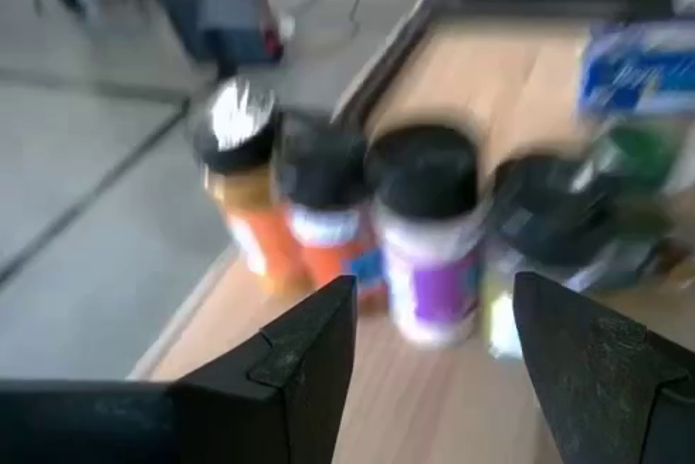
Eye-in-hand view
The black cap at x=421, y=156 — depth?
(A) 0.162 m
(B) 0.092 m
(A) 0.162 m
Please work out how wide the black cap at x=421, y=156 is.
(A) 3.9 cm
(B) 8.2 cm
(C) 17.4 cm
(A) 3.9 cm
